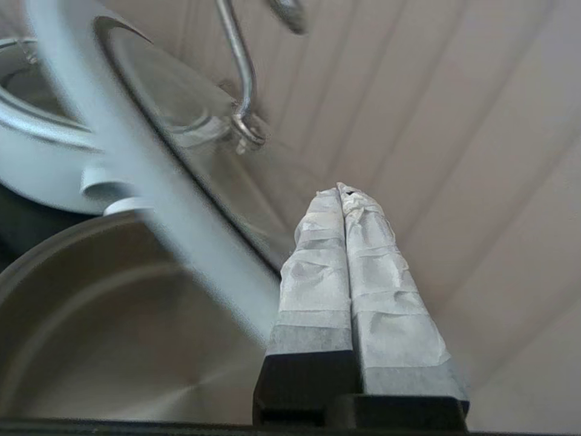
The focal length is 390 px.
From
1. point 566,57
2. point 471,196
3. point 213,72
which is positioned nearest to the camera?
point 566,57

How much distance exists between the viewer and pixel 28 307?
12.66 inches

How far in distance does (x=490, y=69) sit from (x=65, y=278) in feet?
1.353

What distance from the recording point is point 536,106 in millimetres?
287

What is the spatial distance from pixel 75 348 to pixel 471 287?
1.199ft

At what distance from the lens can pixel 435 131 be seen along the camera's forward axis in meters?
0.369

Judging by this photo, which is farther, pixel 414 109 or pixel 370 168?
pixel 370 168

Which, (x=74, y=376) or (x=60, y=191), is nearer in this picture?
(x=74, y=376)

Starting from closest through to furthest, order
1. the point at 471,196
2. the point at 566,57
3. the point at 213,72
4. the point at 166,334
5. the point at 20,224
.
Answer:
the point at 566,57 → the point at 471,196 → the point at 166,334 → the point at 20,224 → the point at 213,72

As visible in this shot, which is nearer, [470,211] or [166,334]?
[470,211]

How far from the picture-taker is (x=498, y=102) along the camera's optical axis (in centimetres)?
31.3

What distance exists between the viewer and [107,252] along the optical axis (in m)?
0.382

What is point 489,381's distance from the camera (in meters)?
0.336

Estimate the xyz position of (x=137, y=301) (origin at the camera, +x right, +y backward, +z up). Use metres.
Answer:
(-0.158, -0.406, -0.086)

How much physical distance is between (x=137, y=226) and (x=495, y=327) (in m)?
0.348

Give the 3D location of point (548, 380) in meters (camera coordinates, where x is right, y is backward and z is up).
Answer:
(0.204, -0.293, -0.129)

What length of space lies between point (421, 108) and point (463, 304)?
19.5cm

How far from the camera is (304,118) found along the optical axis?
555mm

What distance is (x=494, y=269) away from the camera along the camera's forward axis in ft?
1.069

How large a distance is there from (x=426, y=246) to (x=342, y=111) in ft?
0.662

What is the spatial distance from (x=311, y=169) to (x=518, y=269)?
0.310 m

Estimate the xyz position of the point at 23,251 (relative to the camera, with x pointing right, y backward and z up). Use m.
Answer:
(-0.299, -0.445, -0.037)

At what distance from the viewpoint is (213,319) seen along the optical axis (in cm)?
42.0
